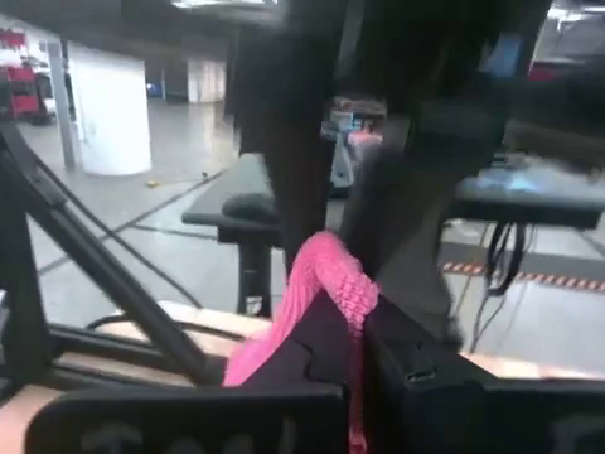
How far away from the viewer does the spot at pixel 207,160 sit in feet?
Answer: 13.9
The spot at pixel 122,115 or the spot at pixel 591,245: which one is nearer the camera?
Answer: spot at pixel 591,245
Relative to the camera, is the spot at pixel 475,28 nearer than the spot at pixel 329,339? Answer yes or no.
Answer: No
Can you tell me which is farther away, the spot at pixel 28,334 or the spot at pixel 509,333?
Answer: spot at pixel 509,333
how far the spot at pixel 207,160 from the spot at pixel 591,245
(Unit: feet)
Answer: 11.5
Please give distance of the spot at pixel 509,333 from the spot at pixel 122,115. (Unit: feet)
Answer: 11.6
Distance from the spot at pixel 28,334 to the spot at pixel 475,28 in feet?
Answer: 1.5
